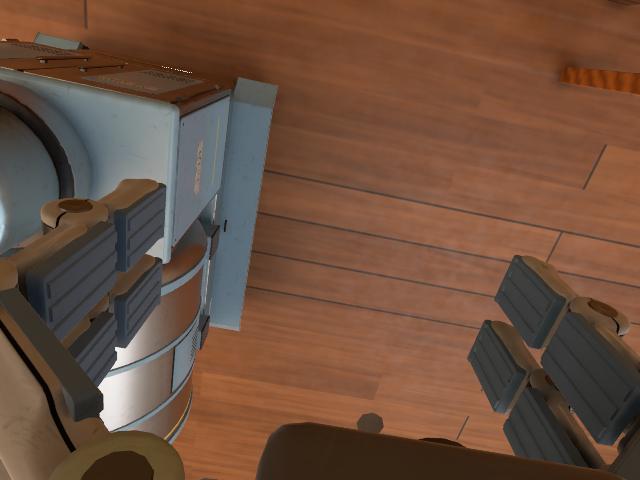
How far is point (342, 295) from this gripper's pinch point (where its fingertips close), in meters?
1.188

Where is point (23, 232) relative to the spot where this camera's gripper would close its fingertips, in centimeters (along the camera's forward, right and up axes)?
(30.1, -32.9, 2.2)

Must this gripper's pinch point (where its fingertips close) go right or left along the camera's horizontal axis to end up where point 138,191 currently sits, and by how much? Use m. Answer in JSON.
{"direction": "left", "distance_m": 0.058}

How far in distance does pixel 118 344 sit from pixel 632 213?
56.66 inches

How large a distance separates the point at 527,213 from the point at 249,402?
45.44 inches

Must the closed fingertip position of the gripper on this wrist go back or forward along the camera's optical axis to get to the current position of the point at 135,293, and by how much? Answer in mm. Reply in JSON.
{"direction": "back", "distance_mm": 21}

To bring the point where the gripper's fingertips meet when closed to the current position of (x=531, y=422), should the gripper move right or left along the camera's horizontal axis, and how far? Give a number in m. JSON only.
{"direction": "right", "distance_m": 0.057}

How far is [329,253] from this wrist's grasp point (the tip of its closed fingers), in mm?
1111

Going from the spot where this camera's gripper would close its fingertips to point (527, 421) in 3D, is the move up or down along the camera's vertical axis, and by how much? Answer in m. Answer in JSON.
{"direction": "down", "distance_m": 0.039}

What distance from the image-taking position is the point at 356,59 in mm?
1025

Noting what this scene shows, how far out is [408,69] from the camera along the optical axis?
1033 mm

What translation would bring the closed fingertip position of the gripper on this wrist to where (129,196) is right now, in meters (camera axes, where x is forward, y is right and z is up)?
(-0.031, -0.059, 0.026)

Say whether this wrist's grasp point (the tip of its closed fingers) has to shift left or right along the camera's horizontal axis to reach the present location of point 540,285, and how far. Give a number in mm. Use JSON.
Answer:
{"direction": "right", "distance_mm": 64}

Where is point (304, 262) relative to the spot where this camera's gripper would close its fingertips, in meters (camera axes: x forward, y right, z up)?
(1.125, -0.052, -0.056)

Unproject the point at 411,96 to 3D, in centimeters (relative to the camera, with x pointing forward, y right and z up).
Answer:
(106.0, 23.6, 37.0)

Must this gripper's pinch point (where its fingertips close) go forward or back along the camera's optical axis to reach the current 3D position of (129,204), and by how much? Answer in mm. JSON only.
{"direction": "back", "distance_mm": 34}

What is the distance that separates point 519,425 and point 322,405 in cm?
151.9

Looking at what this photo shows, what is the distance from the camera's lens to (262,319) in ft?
4.493

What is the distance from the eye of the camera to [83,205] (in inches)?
4.16

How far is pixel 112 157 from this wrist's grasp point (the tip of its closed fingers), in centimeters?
47.6
